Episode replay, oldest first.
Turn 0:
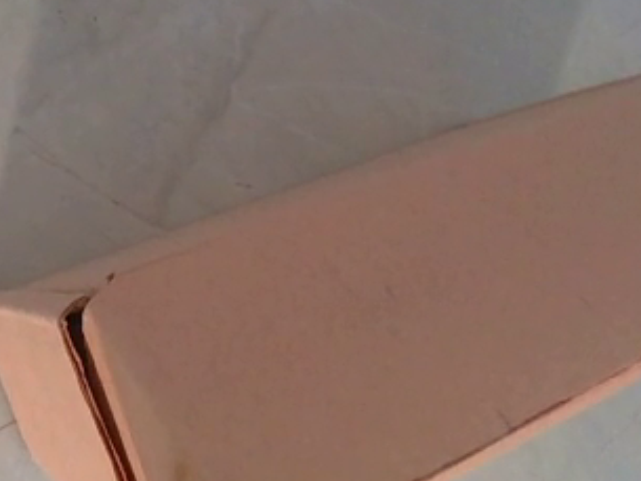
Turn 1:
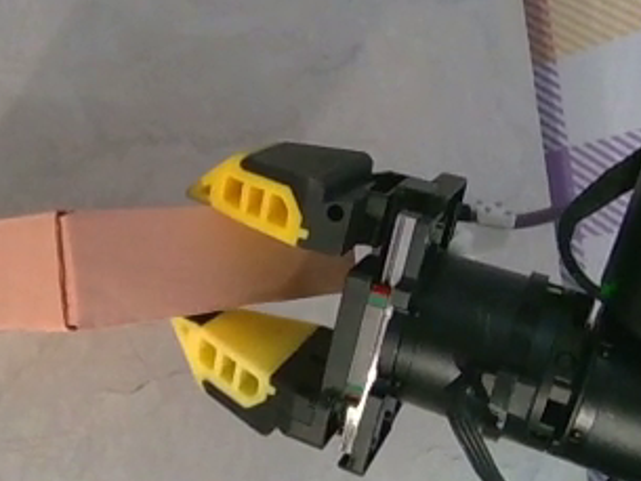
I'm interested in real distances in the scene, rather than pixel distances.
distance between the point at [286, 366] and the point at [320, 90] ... 27 centimeters
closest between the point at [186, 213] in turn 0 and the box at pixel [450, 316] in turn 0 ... the box at pixel [450, 316] in turn 0
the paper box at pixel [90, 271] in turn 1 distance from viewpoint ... 27 centimeters
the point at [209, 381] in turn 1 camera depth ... 33 centimeters
